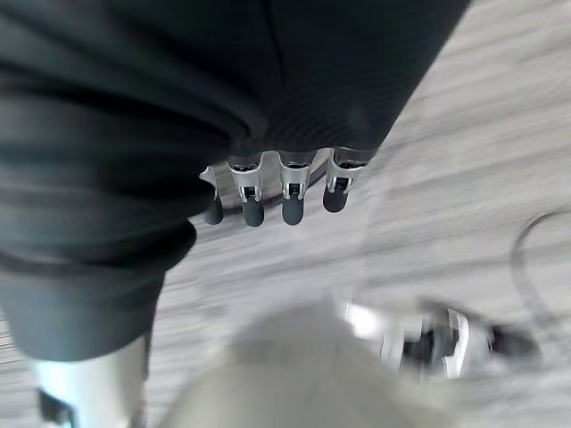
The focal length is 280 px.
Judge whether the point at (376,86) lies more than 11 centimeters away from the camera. No
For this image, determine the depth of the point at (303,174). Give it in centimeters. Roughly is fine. 14
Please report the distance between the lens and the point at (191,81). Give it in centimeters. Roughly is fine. 5
